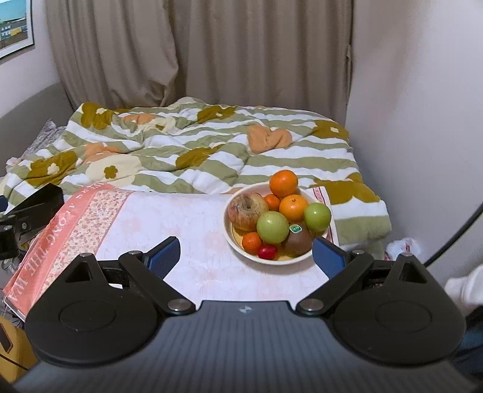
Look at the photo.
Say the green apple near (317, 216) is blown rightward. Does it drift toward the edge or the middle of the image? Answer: the edge
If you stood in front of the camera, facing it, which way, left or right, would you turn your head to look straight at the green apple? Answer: left
